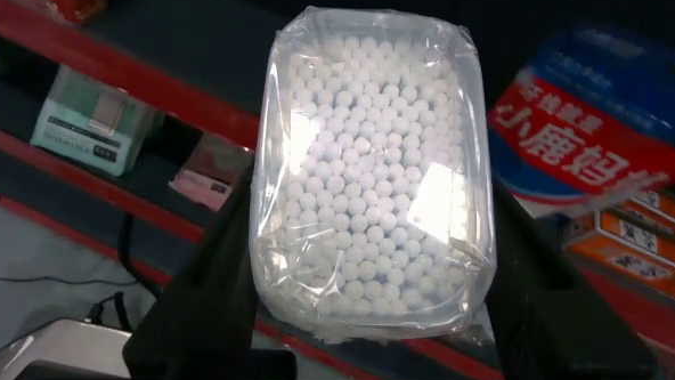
**What's the z-distance of the spot at [668, 329] from the camera? Give it in centimetres.**
Roughly 36.9 cm from the viewpoint.

**What's the z-distance of the spot at [571, 310] from the camera? Give it in centimetres.**
Roughly 7.5 cm from the viewpoint.

**What's the z-distance of the spot at [311, 220] from the camera? Give it in centimetres.**
Roughly 8.5 cm from the viewpoint.

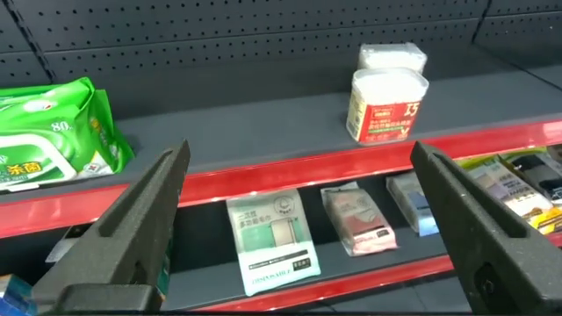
**What's the z-distance of the spot at [351, 182] from the camera? Give it in centimetres.**
Roughly 84.1 cm from the viewpoint.

**What's the z-distance of the spot at [546, 57] from the camera? Give it in centimetres.**
Roughly 58.3 cm from the viewpoint.

**What's the z-distance of the spot at [74, 216] from the camera? Give it in centimetres.**
Roughly 33.0 cm from the viewpoint.

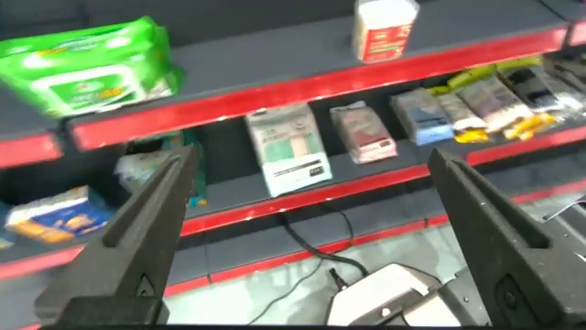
**What's the z-distance of the spot at [356, 239] from the camera? Give it in centimetres.**
Roughly 114.6 cm from the viewpoint.

**What's the z-distance of the spot at [257, 249] from the camera? Give it in centimetres.**
Roughly 106.6 cm from the viewpoint.

**What's the z-distance of the spot at [331, 16] from the camera? Give it in centimetres.**
Roughly 56.4 cm from the viewpoint.

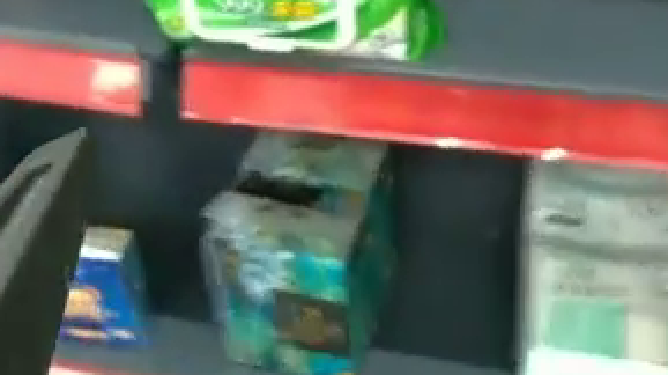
**What's the z-distance of the spot at [461, 105] from the camera? Give it in centimetres.**
Roughly 47.1 cm from the viewpoint.

**What's the z-distance of the spot at [542, 8] from the camera? Give it in centimetres.**
Roughly 54.7 cm from the viewpoint.

**What's the z-distance of the spot at [45, 86] from the camera? Give it in centimetres.**
Roughly 52.1 cm from the viewpoint.

